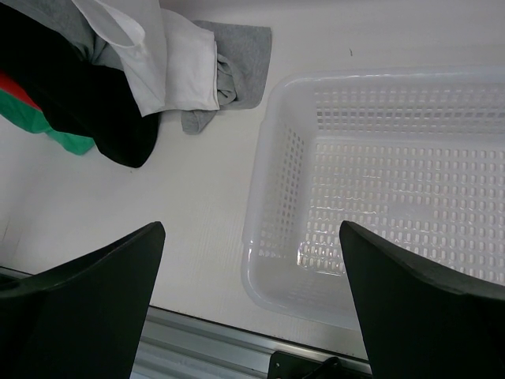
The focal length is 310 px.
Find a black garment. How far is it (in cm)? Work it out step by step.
Pixel: (84, 99)
Edge pixels: (48, 123), (85, 62)
Size in the image = sqrt((85 - 48)^2 + (123 - 62)^2) = 71 px
True size ≈ 10.5 cm
Distance from the camera = focal length * true size / size in the image = 310 * 10.5 / 71 = 45.8 cm
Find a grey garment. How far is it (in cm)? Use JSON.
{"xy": [245, 46], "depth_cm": 50.9}
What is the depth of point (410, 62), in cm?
42.5
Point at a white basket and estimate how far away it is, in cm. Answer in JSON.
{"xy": [395, 151], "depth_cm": 39.9}
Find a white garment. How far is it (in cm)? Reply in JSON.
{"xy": [140, 24], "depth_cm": 36.3}
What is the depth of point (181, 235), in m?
0.467
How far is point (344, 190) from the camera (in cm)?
40.7
